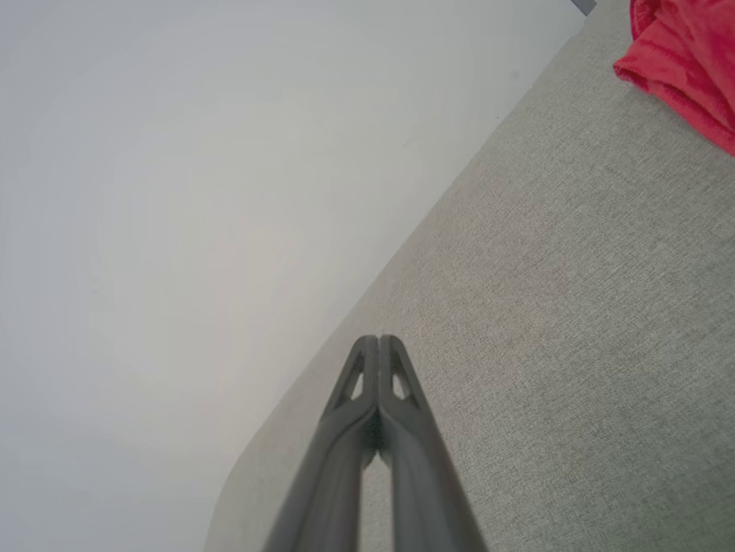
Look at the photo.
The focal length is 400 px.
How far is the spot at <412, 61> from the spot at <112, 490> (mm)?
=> ~1029 mm
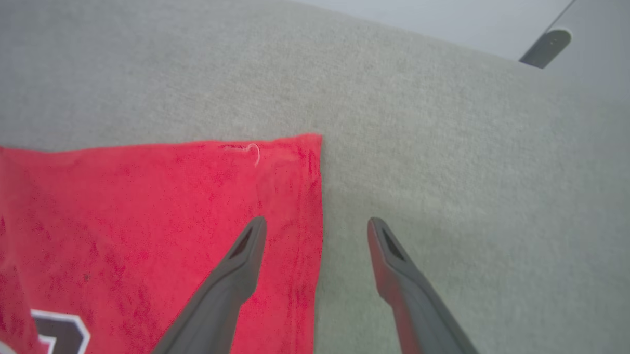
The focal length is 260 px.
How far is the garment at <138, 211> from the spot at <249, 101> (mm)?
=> ~126 mm
